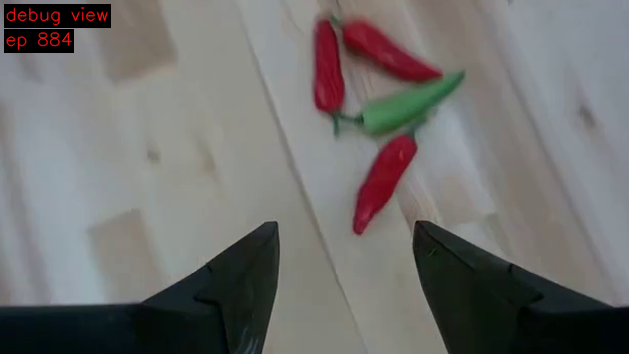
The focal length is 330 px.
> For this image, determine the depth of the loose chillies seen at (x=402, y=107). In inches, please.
6.6
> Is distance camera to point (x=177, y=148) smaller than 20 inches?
Yes.
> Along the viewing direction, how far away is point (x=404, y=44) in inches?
7.1
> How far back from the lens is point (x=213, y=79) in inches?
7.8
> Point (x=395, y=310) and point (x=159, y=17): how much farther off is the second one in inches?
1.3
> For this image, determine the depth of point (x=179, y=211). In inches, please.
7.7
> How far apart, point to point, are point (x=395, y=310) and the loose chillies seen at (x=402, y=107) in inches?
4.1
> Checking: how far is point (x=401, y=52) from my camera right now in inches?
6.9
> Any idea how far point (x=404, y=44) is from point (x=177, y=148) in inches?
5.6
